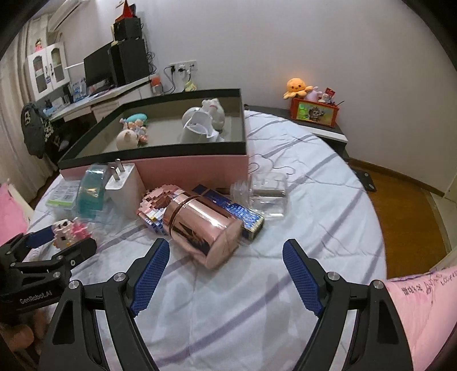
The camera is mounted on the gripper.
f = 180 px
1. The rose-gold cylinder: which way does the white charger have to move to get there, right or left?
Right.
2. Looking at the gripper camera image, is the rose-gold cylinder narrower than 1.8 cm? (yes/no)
No.
